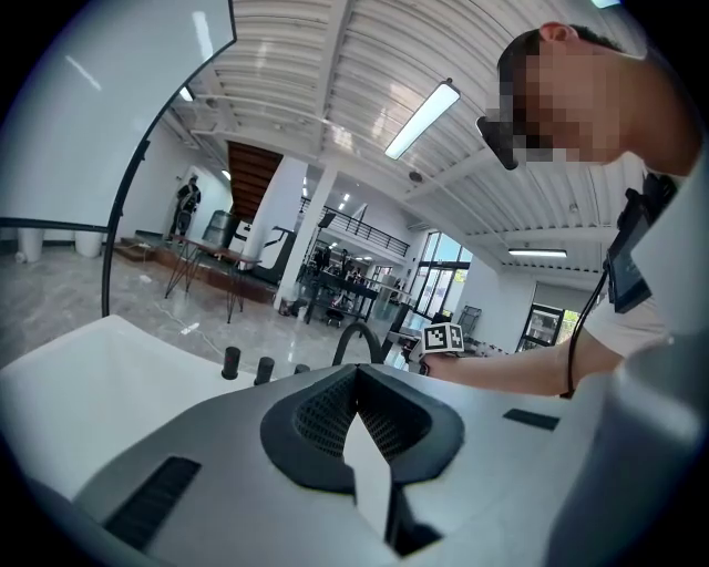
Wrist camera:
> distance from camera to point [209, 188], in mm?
About 3500 mm.
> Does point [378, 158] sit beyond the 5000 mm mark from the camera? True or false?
False.
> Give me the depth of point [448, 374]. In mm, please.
About 319 mm.
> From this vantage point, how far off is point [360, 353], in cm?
About 217.6 cm.
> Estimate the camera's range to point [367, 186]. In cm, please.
About 287.9 cm.
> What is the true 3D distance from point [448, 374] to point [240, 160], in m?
About 4.575 m.
